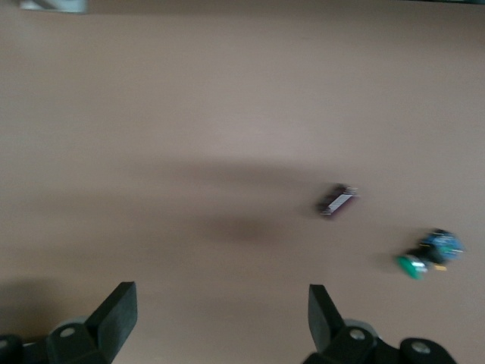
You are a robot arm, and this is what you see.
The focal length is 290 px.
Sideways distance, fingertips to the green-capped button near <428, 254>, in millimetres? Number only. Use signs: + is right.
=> 272
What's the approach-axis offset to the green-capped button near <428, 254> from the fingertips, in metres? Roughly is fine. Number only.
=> 0.24
